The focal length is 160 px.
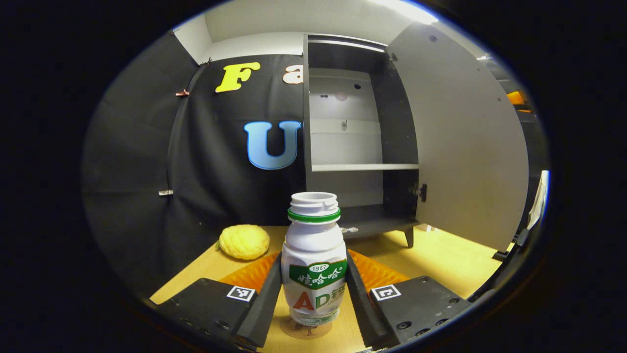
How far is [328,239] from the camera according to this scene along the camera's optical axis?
102 millimetres

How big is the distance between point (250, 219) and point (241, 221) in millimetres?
59

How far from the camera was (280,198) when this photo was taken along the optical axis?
2.742 ft

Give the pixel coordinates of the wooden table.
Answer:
[450, 260]

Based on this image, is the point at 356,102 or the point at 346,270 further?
the point at 356,102

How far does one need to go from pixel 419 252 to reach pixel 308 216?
53.7cm

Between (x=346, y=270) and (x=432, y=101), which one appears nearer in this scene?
(x=346, y=270)

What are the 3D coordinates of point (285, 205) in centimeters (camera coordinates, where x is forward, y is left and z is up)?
(84.1, 15.0, -17.0)

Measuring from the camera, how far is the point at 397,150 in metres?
0.551

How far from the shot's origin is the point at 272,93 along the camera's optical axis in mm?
808

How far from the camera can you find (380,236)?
0.568 m

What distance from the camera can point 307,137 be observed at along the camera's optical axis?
0.366 m

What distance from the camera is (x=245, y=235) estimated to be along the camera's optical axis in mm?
448

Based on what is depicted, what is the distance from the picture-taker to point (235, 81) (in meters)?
0.750

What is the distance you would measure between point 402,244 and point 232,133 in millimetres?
1022

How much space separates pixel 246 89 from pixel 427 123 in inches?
38.24

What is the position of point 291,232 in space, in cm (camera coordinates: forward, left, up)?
(10.8, 1.5, -4.6)

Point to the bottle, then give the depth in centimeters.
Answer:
(313,260), 9.2 centimeters

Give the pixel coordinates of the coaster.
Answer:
(306, 329)

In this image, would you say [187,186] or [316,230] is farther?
[187,186]
